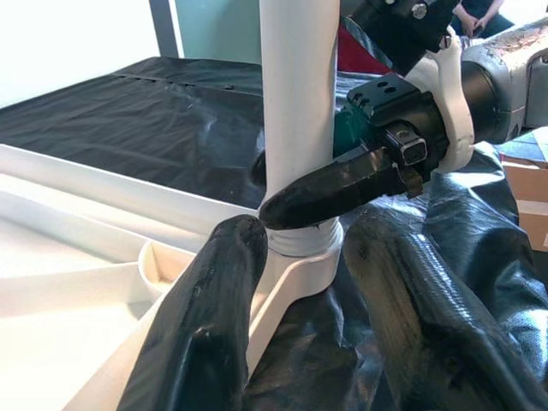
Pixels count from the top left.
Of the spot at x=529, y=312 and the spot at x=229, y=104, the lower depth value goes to the spot at x=529, y=312.
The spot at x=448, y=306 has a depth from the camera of 2.4 inches.
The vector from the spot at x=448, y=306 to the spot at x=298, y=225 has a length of 4.5 inches.
